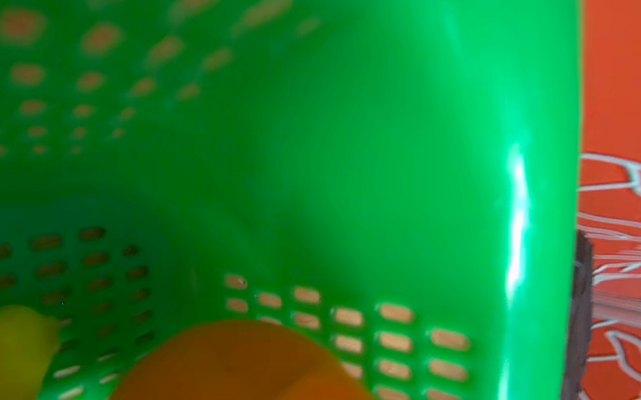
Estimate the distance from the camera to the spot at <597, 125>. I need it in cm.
31.3
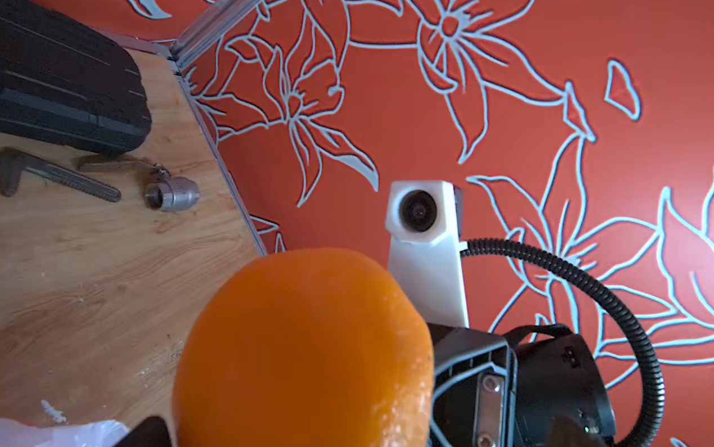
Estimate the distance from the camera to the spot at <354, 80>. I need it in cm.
66.1
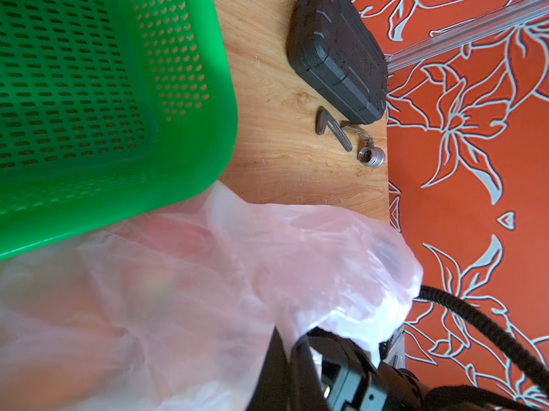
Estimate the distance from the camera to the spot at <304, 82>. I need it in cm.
40.1
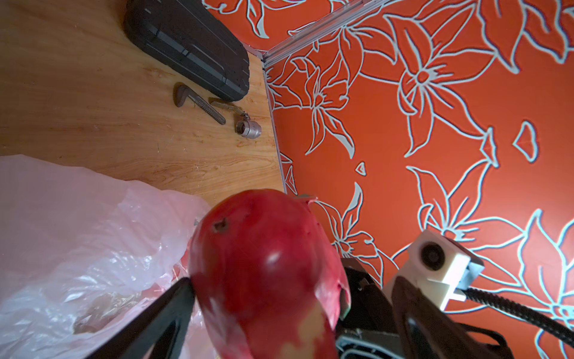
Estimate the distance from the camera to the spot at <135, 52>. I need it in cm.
36.1
